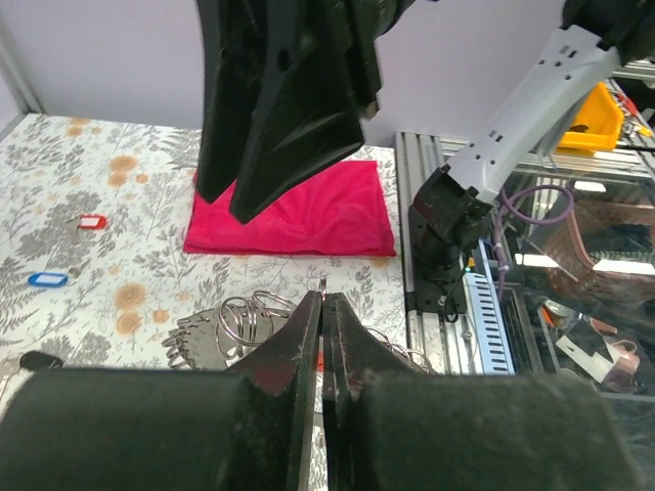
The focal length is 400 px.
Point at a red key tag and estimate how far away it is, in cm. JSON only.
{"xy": [89, 222], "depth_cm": 59.3}
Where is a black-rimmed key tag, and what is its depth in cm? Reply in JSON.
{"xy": [35, 360], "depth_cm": 45.6}
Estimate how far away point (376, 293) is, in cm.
55.7
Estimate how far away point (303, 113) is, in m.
0.192
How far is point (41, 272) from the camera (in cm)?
53.2
